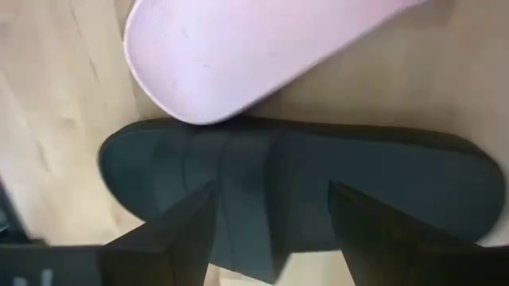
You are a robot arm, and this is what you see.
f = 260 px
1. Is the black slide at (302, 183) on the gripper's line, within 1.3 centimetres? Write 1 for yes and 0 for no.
0
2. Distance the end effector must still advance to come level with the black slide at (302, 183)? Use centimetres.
Something like 3 centimetres.
